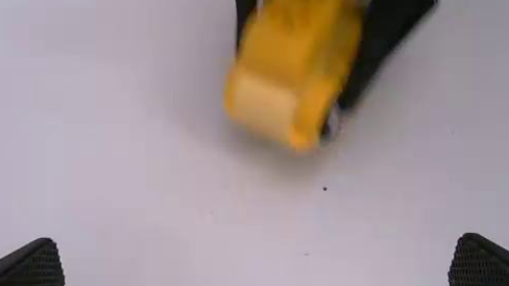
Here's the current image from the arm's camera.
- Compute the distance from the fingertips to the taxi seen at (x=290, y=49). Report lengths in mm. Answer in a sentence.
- The taxi seen at (x=290, y=49) sits 111 mm from the gripper's fingertips.
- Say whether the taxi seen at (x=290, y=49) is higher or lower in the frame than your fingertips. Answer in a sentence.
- In the frame, the taxi seen at (x=290, y=49) appears higher than the fingertips.
